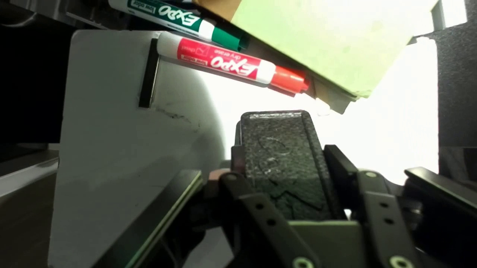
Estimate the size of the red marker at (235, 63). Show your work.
Real span ≈ 12.1 cm
Edges: (157, 41), (308, 85)
Apparent span = √((308 − 157)² + (85 − 41)²) = 157 px
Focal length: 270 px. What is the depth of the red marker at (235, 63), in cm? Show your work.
Depth = focal length × real span ÷ apparent span = 270 × 12.1 ÷ 157 = 20.8 cm
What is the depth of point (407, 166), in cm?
20.7
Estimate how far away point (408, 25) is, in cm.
17.3
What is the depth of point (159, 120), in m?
0.228
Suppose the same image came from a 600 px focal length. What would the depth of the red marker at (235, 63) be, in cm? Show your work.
Depth = focal length × real span ÷ apparent span = 600 × 12.1 ÷ 157 = 46.2 cm
